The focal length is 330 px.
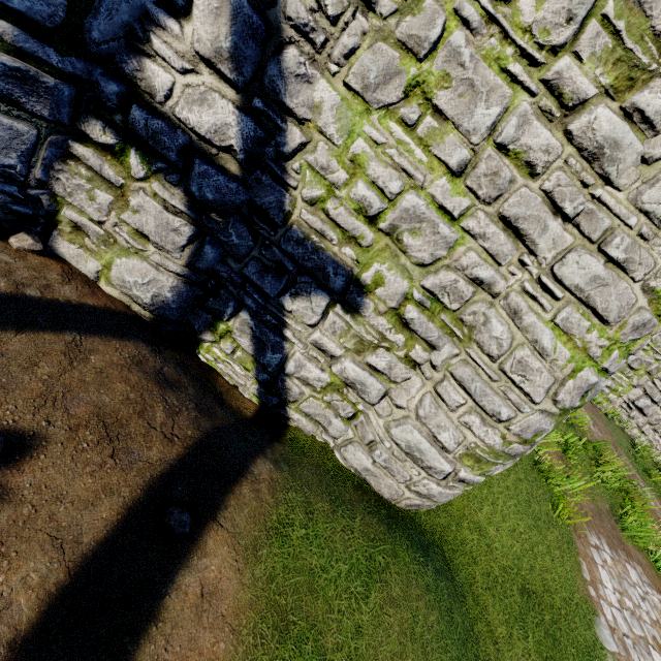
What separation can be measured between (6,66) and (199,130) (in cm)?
131

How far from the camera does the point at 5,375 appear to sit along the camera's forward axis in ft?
7.32

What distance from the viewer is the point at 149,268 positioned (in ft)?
11.3

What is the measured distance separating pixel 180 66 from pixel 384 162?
1.85 meters

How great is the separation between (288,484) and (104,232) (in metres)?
3.10

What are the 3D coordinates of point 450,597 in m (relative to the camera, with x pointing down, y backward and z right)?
(2.87, -3.56, 1.29)

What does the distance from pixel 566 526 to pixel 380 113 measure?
7013 mm

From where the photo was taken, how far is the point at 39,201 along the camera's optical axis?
3188 millimetres

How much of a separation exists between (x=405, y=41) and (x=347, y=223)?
4.75ft

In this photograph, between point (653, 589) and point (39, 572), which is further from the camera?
point (653, 589)

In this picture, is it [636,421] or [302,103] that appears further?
[636,421]

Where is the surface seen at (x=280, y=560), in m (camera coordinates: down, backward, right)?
(1.77, -2.55, -0.39)

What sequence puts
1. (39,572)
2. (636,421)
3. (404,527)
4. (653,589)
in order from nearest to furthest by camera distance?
1. (39,572)
2. (404,527)
3. (653,589)
4. (636,421)

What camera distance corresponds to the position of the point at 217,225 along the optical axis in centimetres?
330

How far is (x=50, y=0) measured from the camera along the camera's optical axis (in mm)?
2223

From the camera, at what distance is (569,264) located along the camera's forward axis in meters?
2.88

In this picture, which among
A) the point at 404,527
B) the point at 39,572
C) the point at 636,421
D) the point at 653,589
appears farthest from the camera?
the point at 636,421

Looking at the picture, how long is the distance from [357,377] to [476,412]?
1.27 metres

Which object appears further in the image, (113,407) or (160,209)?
(160,209)

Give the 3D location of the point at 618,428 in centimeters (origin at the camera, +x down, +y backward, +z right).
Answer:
(364, -1234, 1074)

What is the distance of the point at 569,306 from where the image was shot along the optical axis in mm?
2928

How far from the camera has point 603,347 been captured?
3.00 meters

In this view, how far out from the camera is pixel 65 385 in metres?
2.45
